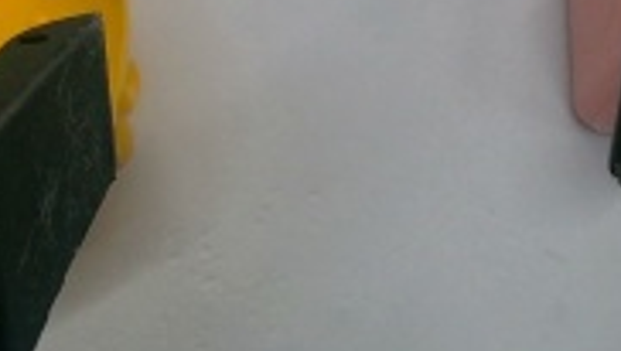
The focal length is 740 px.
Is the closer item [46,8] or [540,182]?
[46,8]

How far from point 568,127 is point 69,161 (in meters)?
0.199

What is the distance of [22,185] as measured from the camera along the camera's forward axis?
80 mm

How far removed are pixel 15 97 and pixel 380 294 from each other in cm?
15.9

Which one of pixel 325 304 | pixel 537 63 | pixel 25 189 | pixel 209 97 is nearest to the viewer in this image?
pixel 25 189

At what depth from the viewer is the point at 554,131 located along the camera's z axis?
251 mm

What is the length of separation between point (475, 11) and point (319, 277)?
0.380ft

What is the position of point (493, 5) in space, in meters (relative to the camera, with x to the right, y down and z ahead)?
(0.068, -0.063, 0.269)

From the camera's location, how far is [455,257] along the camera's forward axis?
9.06 inches

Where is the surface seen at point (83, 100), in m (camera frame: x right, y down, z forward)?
(-0.029, -0.010, 0.096)

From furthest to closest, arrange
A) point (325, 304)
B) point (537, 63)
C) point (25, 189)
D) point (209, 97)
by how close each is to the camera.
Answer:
point (537, 63) → point (209, 97) → point (325, 304) → point (25, 189)

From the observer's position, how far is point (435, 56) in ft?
0.845

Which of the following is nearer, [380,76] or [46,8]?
[46,8]

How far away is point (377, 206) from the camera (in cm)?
23.4

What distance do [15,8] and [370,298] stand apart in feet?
0.448

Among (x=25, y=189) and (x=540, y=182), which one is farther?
(x=540, y=182)

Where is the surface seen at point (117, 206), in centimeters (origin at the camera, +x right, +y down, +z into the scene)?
(-5.7, 0.9, 22.4)

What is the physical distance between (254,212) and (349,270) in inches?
1.32

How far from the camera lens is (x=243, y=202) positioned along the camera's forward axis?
0.751 feet

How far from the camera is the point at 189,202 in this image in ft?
0.745

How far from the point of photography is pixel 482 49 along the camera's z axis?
0.261 m

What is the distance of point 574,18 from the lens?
260 millimetres

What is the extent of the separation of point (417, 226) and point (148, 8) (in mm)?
117
